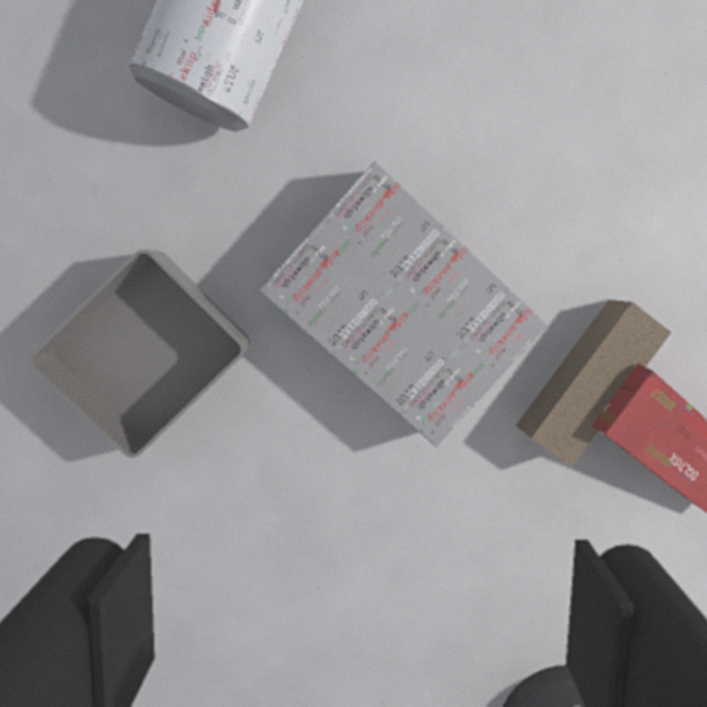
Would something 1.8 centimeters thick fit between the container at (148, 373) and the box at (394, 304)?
Yes.

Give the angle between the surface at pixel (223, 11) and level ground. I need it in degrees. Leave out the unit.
10

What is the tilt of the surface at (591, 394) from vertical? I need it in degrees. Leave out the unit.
90

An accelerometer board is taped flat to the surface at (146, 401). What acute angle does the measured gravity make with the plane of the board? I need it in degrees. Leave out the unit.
90

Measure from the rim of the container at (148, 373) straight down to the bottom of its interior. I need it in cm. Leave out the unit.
3.4

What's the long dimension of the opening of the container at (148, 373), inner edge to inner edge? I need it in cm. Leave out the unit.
8.7

